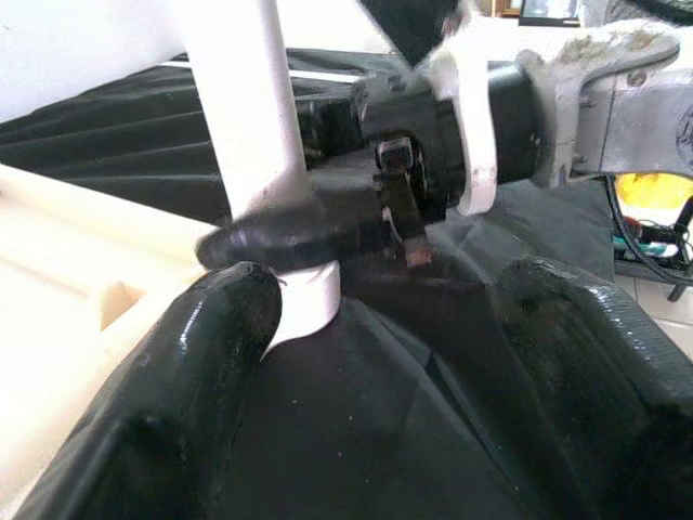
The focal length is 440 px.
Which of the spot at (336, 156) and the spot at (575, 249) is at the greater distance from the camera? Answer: spot at (575, 249)
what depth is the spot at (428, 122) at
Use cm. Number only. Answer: 15.5
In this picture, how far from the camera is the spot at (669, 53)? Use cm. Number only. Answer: 15.3
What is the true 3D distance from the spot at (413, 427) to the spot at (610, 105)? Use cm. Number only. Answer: 15.2
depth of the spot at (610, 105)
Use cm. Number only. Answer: 16.3
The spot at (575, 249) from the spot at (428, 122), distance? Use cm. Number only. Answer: 20.2
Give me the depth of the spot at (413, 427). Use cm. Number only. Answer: 19.5
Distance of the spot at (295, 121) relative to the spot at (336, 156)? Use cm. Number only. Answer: 3.2
